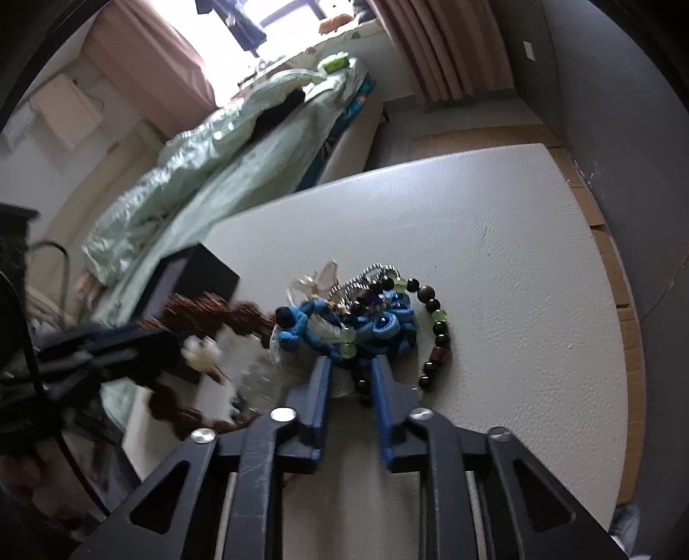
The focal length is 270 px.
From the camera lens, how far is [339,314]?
12.4cm

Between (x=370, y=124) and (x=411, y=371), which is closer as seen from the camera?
(x=411, y=371)

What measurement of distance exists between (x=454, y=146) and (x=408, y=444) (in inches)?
46.31

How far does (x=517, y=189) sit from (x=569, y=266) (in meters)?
0.069

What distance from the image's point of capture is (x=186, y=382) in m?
0.203

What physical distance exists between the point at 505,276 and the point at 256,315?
0.130 meters

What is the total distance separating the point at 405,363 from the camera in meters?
0.127

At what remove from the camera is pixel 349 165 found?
31.93 inches

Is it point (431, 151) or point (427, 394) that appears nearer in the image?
point (427, 394)

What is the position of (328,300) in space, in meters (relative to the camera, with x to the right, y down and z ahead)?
(-0.012, 0.002, 0.168)

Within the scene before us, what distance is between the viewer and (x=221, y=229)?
339 millimetres

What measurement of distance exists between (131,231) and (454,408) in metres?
1.118

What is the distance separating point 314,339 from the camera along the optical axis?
112 millimetres

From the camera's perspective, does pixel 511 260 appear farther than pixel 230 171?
No

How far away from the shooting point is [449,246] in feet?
0.492

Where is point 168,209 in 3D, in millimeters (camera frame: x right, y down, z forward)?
(-597, -290, 700)

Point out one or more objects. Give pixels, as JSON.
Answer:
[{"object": "dark bead strand", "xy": [435, 328]}]

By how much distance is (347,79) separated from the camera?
83.9 centimetres
